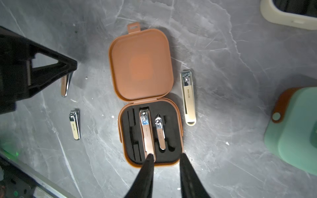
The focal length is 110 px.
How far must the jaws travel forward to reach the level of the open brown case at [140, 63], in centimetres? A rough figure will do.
13 cm
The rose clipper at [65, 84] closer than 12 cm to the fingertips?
Nope
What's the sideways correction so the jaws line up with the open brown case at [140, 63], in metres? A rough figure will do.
Left 0.03 m
